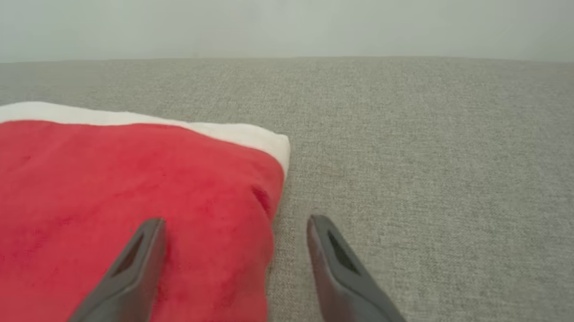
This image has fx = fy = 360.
Input: Find the distance between the spot at pixel <398, 67> and the camera. Measure in millimeters. Answer in JSON.
Output: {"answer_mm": 297}
Input: Find the distance between the spot at pixel <69, 59> and the camera. Measure in millimeters. Answer in JSON.
Output: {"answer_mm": 516}
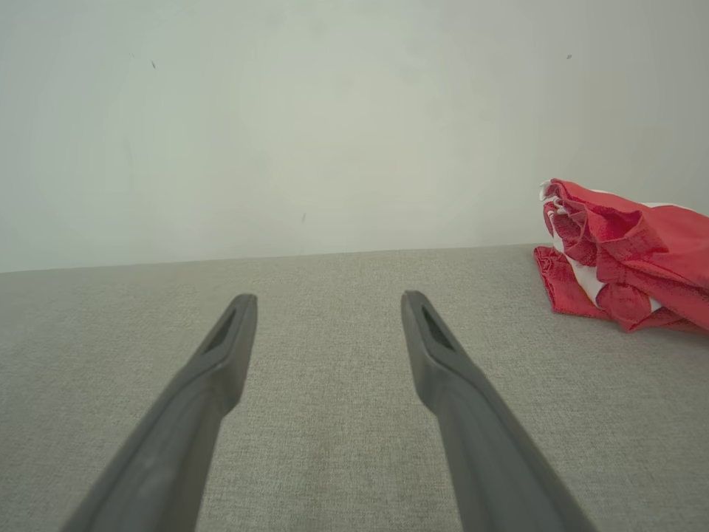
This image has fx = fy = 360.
Input: Find the distance between the rumpled red garment at <660, 269> and the camera. Measure in millimeters. Answer in JSON.
Output: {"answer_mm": 247}
Input: Find the distance between the spot at pixel <348, 373> and the camera. Measure in millimeters. Answer in JSON.
Output: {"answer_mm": 251}
